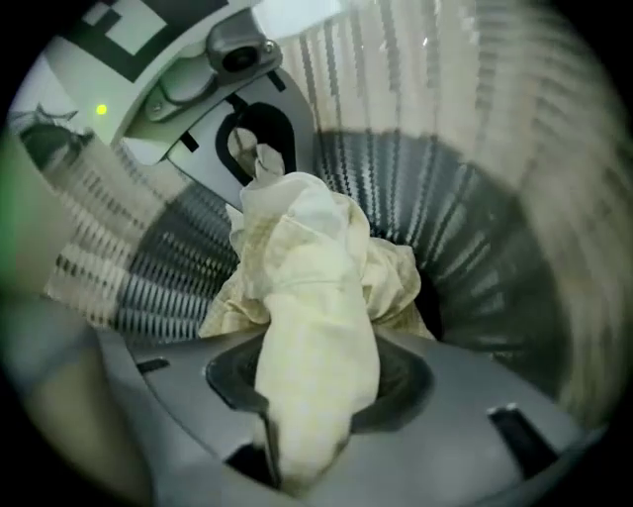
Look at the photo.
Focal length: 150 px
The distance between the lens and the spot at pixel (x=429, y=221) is 14 cm.
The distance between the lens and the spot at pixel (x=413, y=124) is 9 cm.
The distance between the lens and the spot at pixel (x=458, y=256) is 11 cm.
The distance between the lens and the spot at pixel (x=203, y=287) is 18 cm.
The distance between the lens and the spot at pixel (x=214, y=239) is 19 cm.
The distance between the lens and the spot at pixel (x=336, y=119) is 14 cm.
